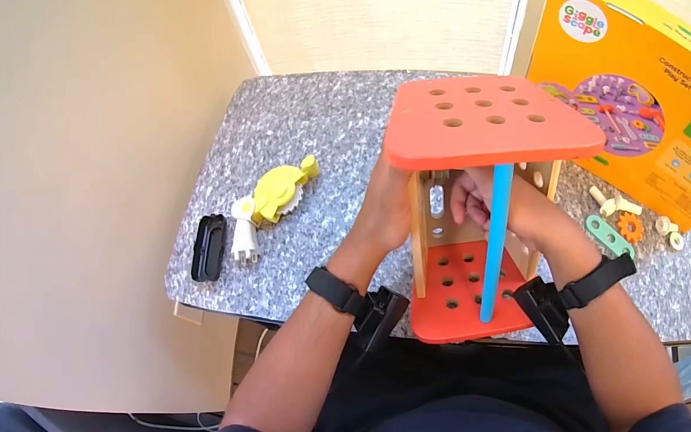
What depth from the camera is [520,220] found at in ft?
0.920

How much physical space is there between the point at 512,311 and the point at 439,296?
0.091m

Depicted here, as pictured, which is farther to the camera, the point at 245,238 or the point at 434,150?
the point at 245,238

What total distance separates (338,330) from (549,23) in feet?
1.460

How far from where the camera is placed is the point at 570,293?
0.268 m

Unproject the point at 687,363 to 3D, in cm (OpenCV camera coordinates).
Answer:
(104.7, 44.9, 64.2)

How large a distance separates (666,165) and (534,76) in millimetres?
246

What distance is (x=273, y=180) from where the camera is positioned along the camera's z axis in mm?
542

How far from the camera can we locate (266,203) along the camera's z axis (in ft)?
1.736

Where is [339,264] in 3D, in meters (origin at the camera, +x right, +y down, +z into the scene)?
(-0.006, 0.045, 0.336)

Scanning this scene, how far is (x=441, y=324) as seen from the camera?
1.258ft

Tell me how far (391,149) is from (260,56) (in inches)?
40.13

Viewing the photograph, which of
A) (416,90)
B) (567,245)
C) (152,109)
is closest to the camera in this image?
(567,245)

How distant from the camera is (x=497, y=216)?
271mm

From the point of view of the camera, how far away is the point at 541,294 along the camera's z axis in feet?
0.988

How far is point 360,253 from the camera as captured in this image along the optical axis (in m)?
0.329

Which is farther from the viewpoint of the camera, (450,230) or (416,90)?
(450,230)

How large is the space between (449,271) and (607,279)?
21.4cm

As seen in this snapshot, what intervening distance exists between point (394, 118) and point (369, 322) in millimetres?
196

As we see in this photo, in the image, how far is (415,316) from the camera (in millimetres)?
394

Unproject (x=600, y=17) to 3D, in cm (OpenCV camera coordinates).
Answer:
(28.5, -25.0, 29.2)

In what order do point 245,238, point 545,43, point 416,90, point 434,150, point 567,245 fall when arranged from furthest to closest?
point 245,238 → point 545,43 → point 416,90 → point 567,245 → point 434,150
